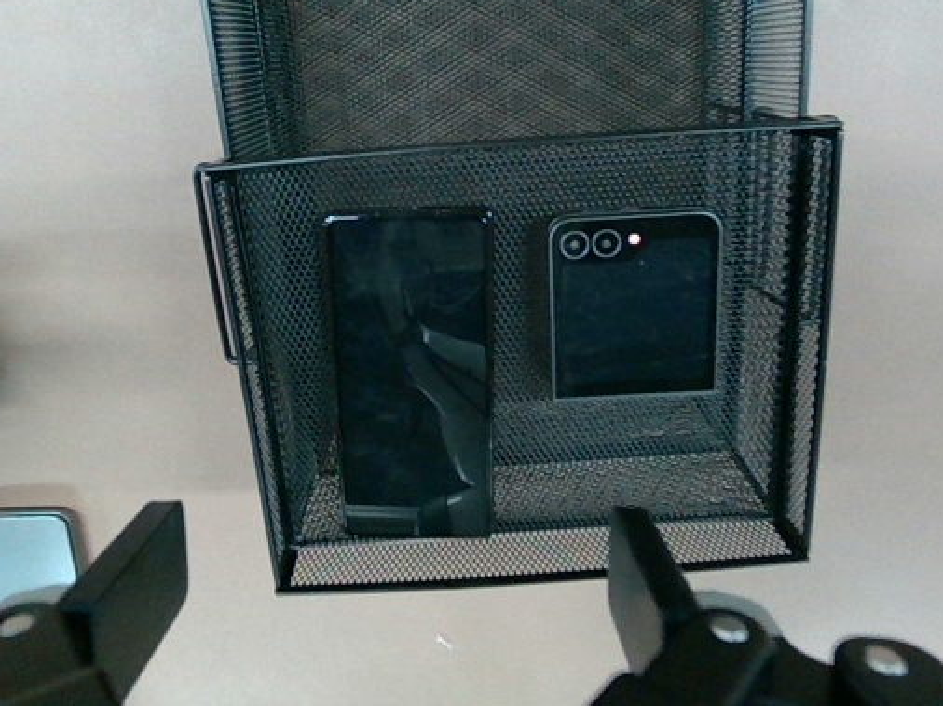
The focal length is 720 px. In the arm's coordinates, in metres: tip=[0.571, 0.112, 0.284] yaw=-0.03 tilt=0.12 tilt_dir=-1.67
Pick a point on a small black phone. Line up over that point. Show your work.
Small black phone: pixel (412, 272)
Spot straight below the gripper: (425, 318)
Gap right in the picture ≈ -0.006 m
Gap up in the picture ≈ 0.020 m
Picture right, in the arm's axes = (cos(yaw), sin(yaw)) = (cos(-0.03), sin(-0.03)) = (1.000, -0.030)
Picture up, in the arm's axes = (-sin(yaw), cos(yaw)) = (0.030, 1.000)
Move = gap right × picture right + gap up × picture up = -0.006 × (1.000, -0.030) + 0.020 × (0.030, 1.000) = (-0.005, 0.020) m
Target = tip + move = (0.571, 0.112) + (-0.005, 0.020) = (0.566, 0.132) m
Distance to move = √((-0.005)² + 0.020²) = 0.021 m
Lined up before moving (within 0.02 m)? 0.021 ≥ 0.02, so no
